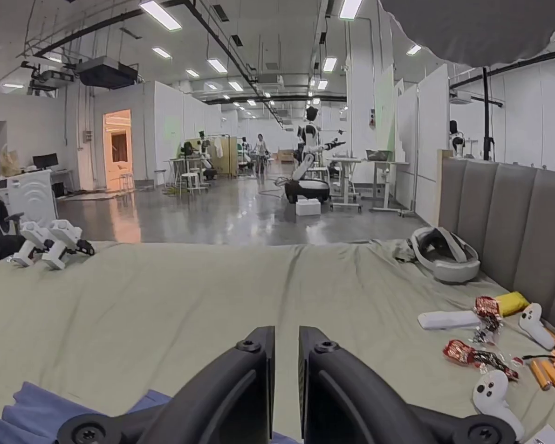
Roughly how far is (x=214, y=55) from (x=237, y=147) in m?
2.900

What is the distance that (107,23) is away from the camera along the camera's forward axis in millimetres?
3517

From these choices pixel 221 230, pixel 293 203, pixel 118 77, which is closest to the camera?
pixel 221 230

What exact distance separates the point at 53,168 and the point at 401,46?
9839mm

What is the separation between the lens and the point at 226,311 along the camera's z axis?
23.38 inches

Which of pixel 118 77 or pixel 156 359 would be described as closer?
pixel 156 359

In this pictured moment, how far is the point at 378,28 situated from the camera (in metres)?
4.877

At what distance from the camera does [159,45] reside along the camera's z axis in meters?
5.897

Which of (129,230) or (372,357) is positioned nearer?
(372,357)

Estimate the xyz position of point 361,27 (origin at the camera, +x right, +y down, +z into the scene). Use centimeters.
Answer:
(193.4, -457.5, 493.6)

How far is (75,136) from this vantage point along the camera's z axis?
5672 millimetres

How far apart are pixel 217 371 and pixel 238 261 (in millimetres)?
820

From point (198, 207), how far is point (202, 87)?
15.753 ft

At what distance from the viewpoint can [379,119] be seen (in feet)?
12.951

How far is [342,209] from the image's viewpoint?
383.9cm

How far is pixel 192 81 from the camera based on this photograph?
23.047 feet

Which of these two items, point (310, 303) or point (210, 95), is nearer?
point (310, 303)

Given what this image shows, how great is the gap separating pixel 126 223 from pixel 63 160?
15.050 feet

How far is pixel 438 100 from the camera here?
7.344ft

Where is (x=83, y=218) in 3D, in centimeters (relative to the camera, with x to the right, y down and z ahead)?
(-343.9, -5.1, 390.9)

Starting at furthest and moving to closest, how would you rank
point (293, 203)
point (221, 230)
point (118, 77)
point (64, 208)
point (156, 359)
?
point (118, 77)
point (64, 208)
point (293, 203)
point (221, 230)
point (156, 359)

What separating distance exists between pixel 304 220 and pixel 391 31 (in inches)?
219.07

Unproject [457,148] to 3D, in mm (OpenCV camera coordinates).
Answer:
(3221, -1331, 3933)
